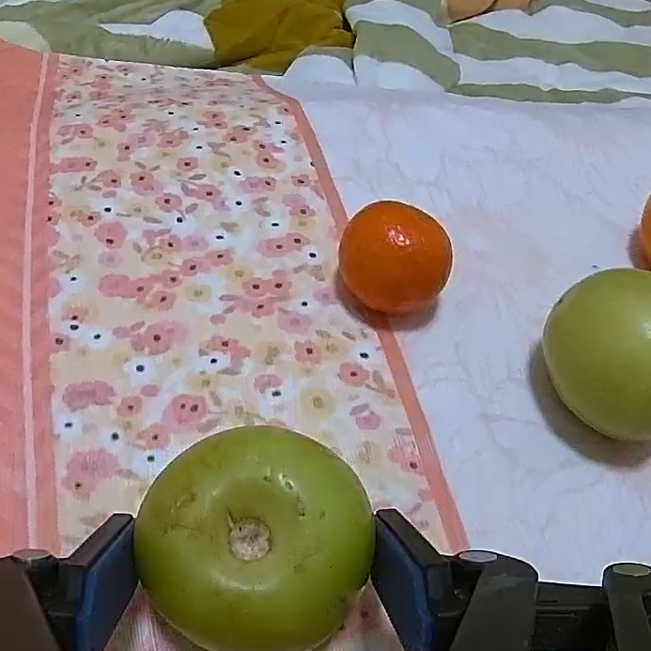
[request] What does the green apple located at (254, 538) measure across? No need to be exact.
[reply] 0.05 m
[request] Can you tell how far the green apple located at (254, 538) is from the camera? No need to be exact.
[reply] 0.13 m
